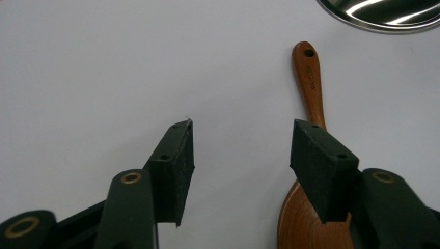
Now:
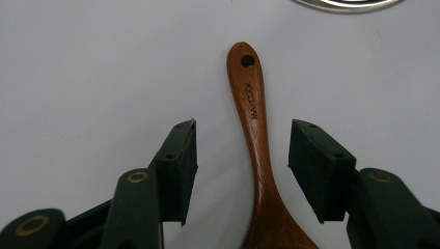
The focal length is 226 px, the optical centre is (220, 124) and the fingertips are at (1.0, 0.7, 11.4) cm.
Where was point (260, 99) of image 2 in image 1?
[318, 78]
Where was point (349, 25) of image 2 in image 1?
[388, 41]
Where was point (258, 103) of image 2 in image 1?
[317, 80]
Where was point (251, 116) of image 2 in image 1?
[311, 87]
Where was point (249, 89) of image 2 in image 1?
[310, 70]
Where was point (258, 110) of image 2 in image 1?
[317, 84]
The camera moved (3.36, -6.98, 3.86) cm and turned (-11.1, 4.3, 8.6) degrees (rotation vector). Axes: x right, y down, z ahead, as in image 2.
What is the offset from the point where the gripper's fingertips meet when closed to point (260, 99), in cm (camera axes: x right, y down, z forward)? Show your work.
Match in image 1: (318, 78)
Lens distortion: small
Corrected for the turn = (318, 78) rotated by (11.1, -4.3, -8.6) degrees = (293, 18)
Shift in y = 18 − 99 = -81 px
Pixels from centre = 18 − 124 = -106 px
Depth = (focal length × move down − pixels from centre × move ahead) / shift = (226 × (-6.98) − (-106) × 3.86) / (-81) = (-1577.48 − (-409.16)) / (-81) = -1168.32 / (-81) = 14.4 cm
Right of the camera = (x − centre x) × depth / focal length = (260 − 220) × 14.4 / 226 = 2.5 cm
Down from the camera = (y − centre y) × depth / focal length = (99 − 124) × 14.4 / 226 = -1.6 cm
Offset = (right, down, depth) − fingertips = (2.5, -1.6, 14.4) − (1.0, 0.7, 11.4) = (1.5, -2.3, 3.0) cm
Between the fingers? no
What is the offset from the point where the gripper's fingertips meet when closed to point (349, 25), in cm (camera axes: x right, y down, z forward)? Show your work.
Match in image 1: (388, 41)
Lens distortion: small
Corrected for the turn = (388, 41) rotated by (11.1, -4.3, -8.6) degrees = (361, -32)
Shift in y = -32 − 25 = -57 px
Pixels from centre = -32 − 124 = -156 px
Depth = (focal length × move down − pixels from centre × move ahead) / shift = (226 × (-6.98) − (-156) × 3.86) / (-57) = (-1577.48 − (-602.16)) / (-57) = -975.32 / (-57) = 17.1 cm
Right of the camera = (x − centre x) × depth / focal length = (349 − 220) × 17.1 / 226 = 9.8 cm
Down from the camera = (y − centre y) × depth / focal length = (25 − 124) × 17.1 / 226 = -7.5 cm
Offset = (right, down, depth) − fingertips = (9.8, -7.5, 17.1) − (1.0, 0.7, 11.4) = (8.8, -8.2, 5.7) cm
Between the fingers? no
